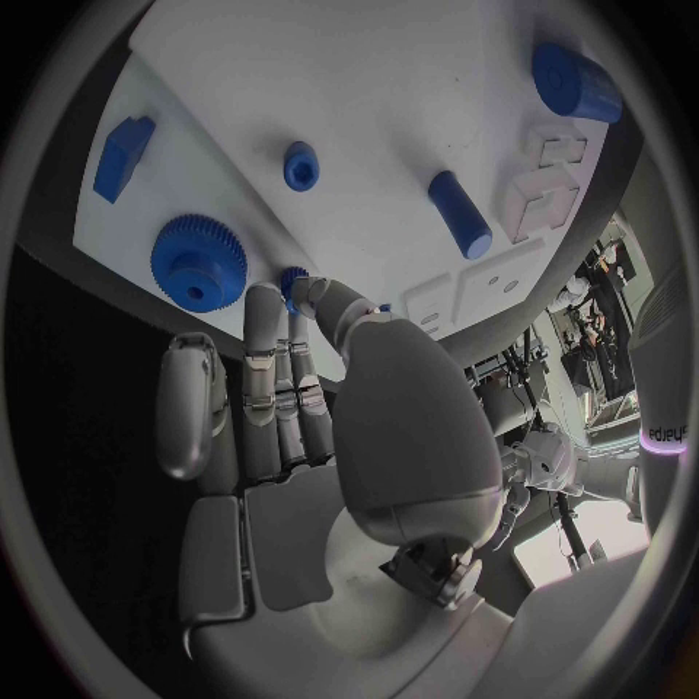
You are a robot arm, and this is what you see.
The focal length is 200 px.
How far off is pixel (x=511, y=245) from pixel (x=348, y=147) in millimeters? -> 184 millimeters
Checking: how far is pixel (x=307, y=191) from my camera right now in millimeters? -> 75 millimeters
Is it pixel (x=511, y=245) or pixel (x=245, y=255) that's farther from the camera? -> Pixel (x=511, y=245)
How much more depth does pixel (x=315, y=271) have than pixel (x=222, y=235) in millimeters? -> 49 millimeters
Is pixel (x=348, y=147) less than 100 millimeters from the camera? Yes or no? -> Yes
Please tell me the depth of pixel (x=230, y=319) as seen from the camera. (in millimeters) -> 150 millimeters
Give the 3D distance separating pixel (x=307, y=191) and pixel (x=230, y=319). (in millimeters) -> 115 millimeters
